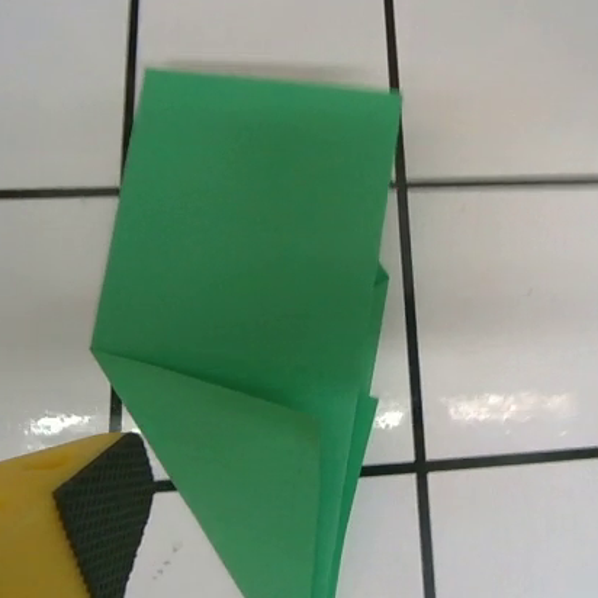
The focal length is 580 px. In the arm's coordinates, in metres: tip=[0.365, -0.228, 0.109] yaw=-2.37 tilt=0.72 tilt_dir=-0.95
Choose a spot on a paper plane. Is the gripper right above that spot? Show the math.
Paper plane: pixel (250, 338)
Going straight down, the gripper lands at: (351, 430)
Error right in the picture ≈ -0.035 m
Error up in the picture ≈ 0.030 m
Picture right, in the arm's axes = (cos(yaw), sin(yaw)) = (cos(-2.37), sin(-2.37)) = (-0.717, -0.697)
Picture up, in the arm's axes = (-sin(yaw), cos(yaw)) = (0.697, -0.717)
Move = error right × picture right + error up × picture up = -0.035 × (-0.717, -0.697) + 0.030 × (0.697, -0.717) = (0.046, 0.003) m
New position = tip + move = (0.365, -0.228) + (0.046, 0.003) = (0.411, -0.225) m
Distance to move = √(0.046² + 0.003²) = 0.046 m
Lined up (within 0.02 m)? 0.046 ≥ 0.02, so no
